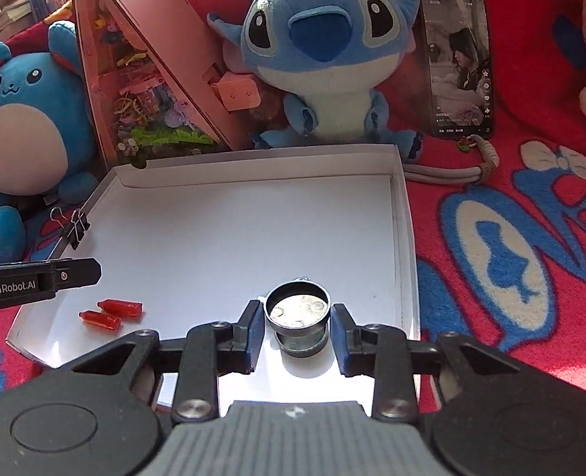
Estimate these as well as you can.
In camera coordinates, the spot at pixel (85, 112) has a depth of 325 millimetres.
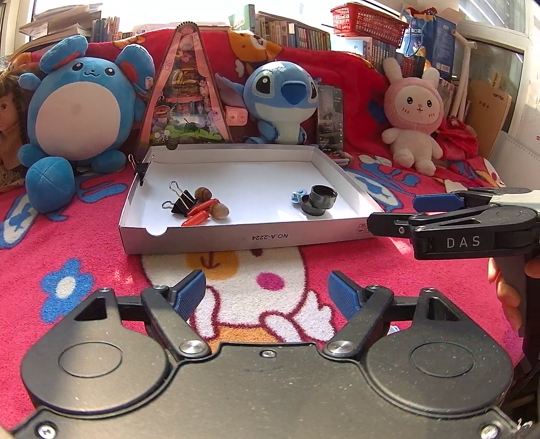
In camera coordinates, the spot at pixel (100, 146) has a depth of 325 millimetres.
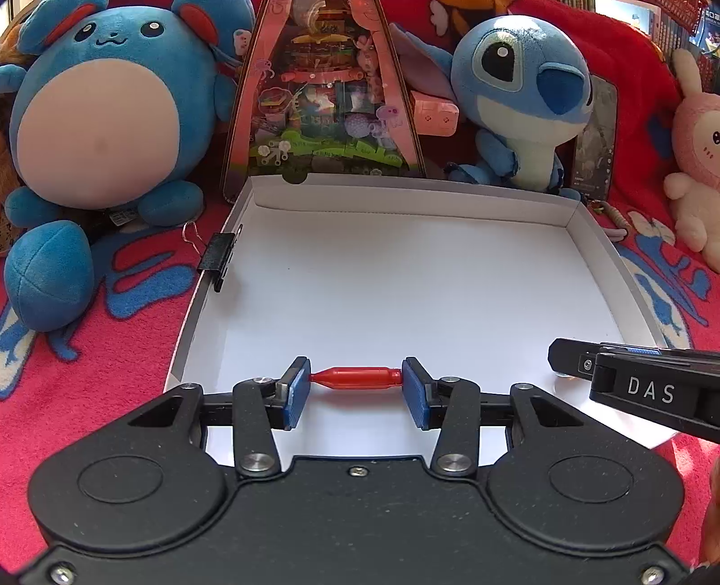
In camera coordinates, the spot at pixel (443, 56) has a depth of 241 millimetres.
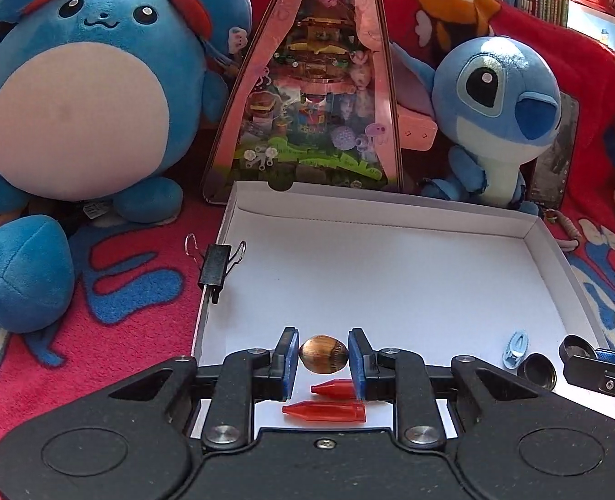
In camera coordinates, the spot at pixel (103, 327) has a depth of 192 millimetres.
